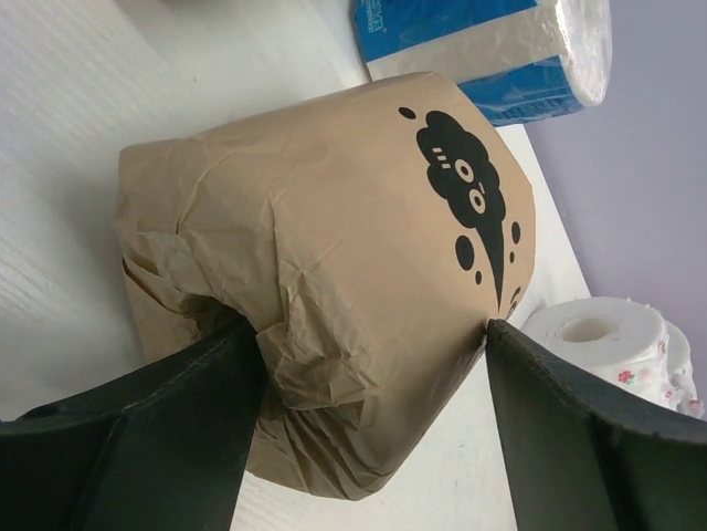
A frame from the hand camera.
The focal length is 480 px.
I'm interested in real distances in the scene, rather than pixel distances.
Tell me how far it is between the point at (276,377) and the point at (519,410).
approx. 56 mm

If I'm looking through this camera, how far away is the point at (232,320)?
approx. 137 mm

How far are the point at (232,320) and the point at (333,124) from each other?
approx. 60 mm

